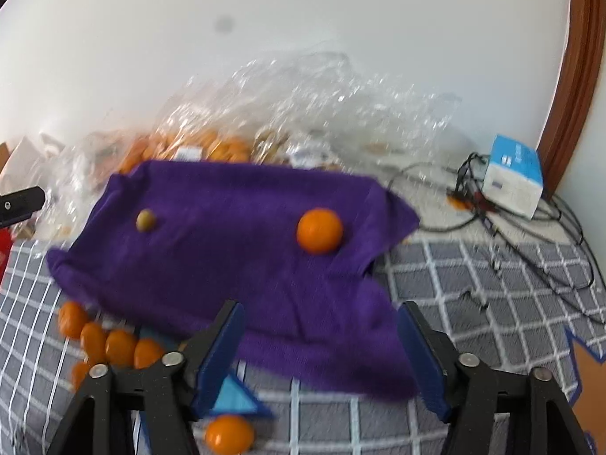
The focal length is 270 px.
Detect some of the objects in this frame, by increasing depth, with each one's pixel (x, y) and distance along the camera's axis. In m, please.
1. orange fruit: [120, 345]; 0.164 m
2. orange fruit: [147, 351]; 0.164 m
3. orange fruit: [320, 231]; 0.240 m
4. purple cloth: [164, 245]; 0.263 m
5. small brown ball: [146, 220]; 0.268 m
6. blue and white box: [513, 181]; 0.291 m
7. clear plastic bag: [308, 110]; 0.345 m
8. orange fruit: [218, 151]; 0.345 m
9. orange fruit: [238, 157]; 0.350 m
10. orange fruit: [205, 138]; 0.356 m
11. orange fruit: [236, 144]; 0.360 m

